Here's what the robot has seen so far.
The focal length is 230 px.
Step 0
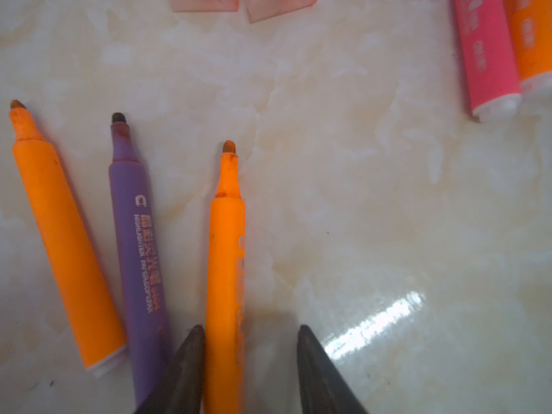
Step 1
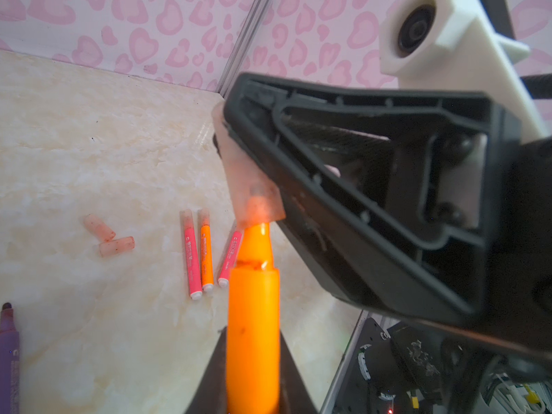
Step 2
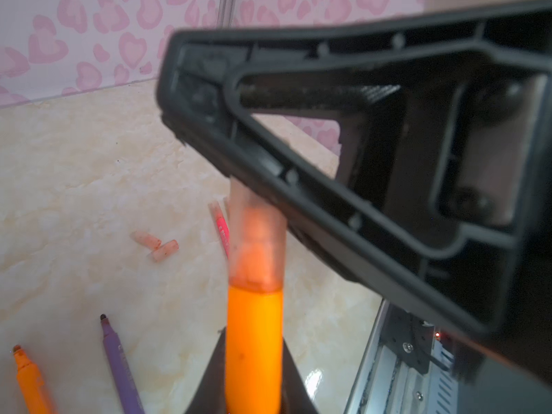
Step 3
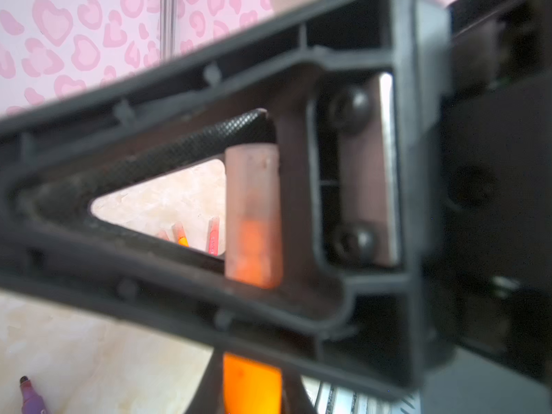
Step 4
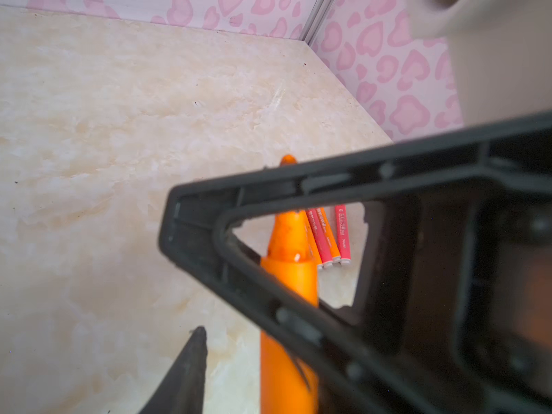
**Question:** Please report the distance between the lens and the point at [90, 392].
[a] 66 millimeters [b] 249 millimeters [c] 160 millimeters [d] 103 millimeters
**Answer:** c

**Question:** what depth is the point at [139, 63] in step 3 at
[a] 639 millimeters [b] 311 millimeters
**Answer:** a

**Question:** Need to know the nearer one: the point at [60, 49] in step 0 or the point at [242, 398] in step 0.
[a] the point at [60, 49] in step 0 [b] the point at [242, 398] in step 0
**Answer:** b

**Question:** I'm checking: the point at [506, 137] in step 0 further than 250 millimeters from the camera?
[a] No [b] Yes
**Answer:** a

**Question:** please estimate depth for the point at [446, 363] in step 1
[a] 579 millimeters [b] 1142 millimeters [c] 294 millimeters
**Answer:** c

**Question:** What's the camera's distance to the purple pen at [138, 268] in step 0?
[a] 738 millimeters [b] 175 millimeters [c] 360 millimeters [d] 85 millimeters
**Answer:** d

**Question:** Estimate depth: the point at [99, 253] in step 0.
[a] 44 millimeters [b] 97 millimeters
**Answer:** b

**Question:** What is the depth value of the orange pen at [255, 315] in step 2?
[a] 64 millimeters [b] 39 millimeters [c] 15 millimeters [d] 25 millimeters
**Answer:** a

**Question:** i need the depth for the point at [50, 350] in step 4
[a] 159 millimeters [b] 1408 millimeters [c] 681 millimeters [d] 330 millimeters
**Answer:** a

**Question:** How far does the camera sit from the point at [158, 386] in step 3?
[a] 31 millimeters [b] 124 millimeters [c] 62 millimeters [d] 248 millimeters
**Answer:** d

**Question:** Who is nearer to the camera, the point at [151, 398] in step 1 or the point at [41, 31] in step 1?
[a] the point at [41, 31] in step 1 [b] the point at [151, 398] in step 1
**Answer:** b

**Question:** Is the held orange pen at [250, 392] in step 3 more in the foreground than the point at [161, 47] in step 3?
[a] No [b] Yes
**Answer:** b

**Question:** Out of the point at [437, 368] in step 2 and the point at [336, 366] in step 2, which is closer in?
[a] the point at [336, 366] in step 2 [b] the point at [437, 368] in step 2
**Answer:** a

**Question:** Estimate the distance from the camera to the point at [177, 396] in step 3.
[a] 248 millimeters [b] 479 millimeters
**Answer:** a

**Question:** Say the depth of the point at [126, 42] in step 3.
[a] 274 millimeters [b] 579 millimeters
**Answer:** b

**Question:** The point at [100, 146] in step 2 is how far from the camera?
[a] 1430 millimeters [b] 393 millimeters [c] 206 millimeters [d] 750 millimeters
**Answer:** b

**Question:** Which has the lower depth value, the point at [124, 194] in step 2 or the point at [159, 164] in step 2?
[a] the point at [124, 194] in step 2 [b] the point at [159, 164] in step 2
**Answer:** a

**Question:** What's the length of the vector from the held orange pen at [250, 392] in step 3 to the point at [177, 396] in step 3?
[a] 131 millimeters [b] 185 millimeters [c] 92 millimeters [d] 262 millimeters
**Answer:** d

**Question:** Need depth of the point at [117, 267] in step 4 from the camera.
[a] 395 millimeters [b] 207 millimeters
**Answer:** b

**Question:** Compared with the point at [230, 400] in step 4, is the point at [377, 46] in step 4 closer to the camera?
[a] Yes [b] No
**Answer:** b

